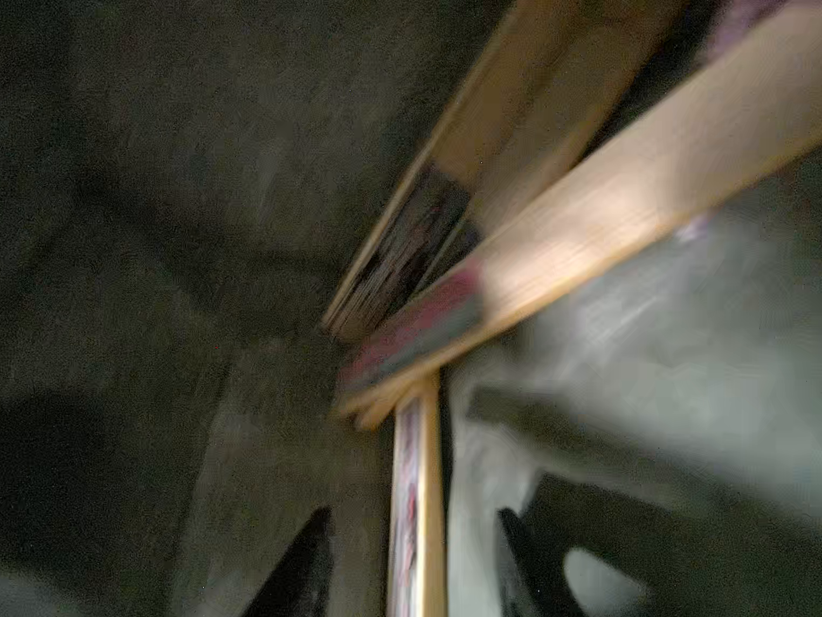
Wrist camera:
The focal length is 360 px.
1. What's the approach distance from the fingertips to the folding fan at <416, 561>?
21 mm
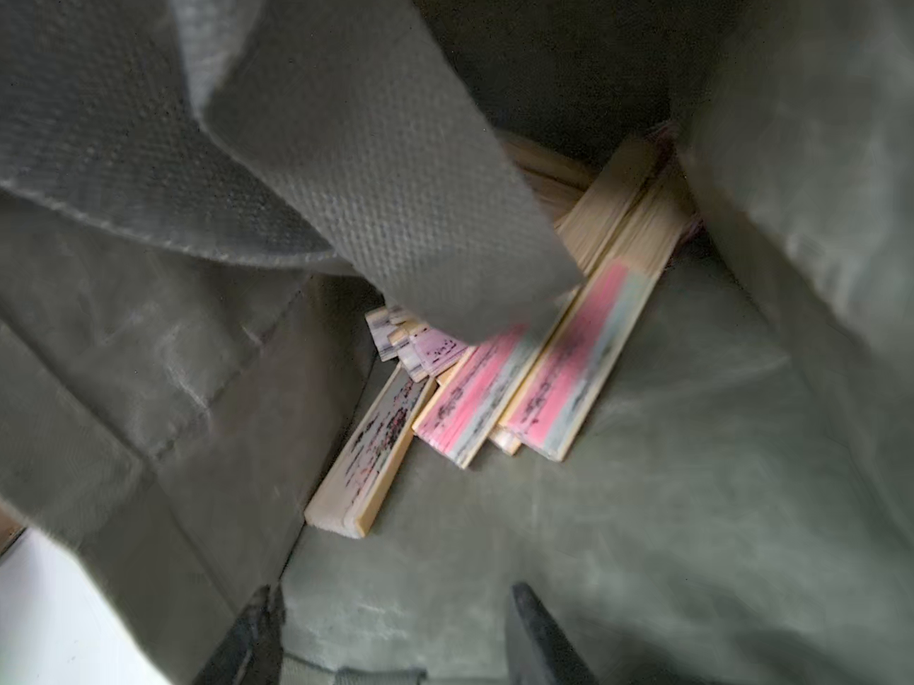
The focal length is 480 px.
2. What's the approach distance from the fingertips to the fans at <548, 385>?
141 mm
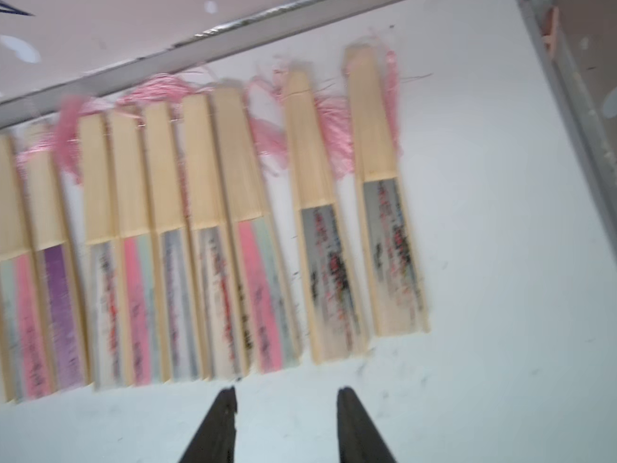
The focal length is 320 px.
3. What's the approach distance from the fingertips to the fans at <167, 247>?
151 mm
